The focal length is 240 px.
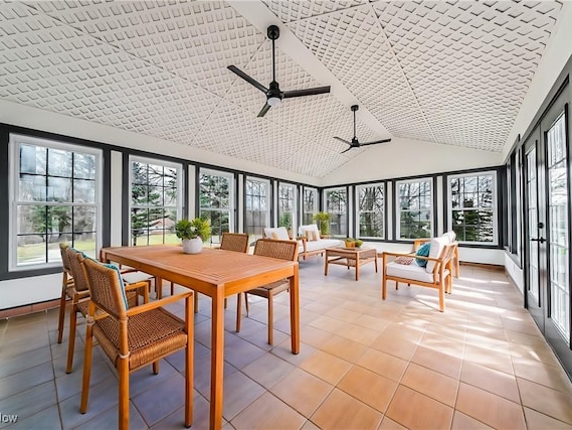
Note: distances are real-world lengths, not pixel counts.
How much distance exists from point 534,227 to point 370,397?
2.73 metres

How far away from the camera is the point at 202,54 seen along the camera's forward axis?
2866 mm

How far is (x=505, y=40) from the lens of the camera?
2.27 meters

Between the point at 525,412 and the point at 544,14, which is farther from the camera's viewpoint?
the point at 544,14

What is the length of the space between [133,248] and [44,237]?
1428 millimetres

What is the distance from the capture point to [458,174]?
579cm

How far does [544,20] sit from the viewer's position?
196 cm

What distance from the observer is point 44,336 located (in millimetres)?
2339

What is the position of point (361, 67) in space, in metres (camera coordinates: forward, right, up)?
(3.24, 1.00, 1.95)

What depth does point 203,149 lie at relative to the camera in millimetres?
4840

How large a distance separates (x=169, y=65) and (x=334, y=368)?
3619mm

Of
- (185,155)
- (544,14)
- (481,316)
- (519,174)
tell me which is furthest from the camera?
(185,155)

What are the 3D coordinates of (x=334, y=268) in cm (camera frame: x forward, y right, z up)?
(538, 106, -117)

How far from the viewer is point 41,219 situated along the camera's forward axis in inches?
123

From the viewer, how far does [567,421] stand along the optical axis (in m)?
1.39

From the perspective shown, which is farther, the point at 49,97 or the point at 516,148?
the point at 516,148

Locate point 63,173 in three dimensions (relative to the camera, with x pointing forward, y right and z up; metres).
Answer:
(3.30, -3.04, 0.57)

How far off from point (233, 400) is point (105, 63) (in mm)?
3524

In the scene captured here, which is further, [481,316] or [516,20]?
[481,316]

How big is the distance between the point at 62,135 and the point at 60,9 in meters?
1.60

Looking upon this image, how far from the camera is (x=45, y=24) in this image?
2.23 metres

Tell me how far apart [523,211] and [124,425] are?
175 inches

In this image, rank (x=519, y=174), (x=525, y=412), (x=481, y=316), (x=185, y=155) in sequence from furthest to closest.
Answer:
(x=185, y=155) → (x=519, y=174) → (x=481, y=316) → (x=525, y=412)
